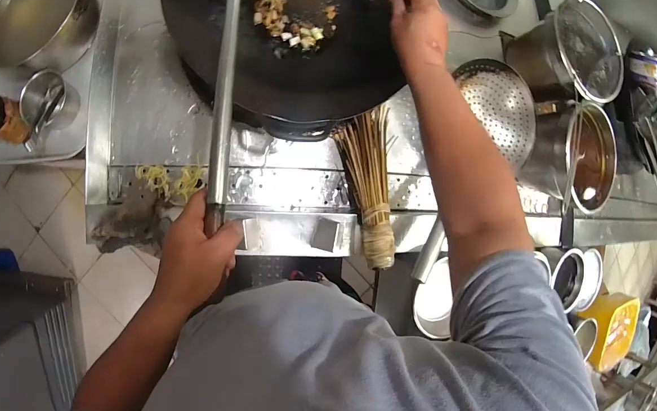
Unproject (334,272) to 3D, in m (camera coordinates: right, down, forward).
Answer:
(0.029, 0.274, 1.407)

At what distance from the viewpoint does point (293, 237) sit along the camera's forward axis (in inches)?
24.19

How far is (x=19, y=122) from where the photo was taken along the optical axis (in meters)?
0.474

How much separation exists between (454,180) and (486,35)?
0.595 metres

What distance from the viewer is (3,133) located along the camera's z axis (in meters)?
0.423

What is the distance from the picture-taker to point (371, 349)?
268 mm

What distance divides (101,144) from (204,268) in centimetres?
43.2

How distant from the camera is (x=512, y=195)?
33.5cm

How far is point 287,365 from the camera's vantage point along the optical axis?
0.872ft

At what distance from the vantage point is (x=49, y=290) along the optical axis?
3.397 feet

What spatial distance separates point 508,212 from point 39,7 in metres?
0.818

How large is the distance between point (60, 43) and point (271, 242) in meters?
0.578

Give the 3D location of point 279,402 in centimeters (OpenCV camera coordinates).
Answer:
(-3.0, 14.2, 21.9)

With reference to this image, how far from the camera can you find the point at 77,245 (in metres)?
1.165

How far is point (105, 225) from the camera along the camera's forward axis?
0.516 metres

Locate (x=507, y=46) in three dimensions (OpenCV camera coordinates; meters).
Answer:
(0.465, -0.387, 0.716)
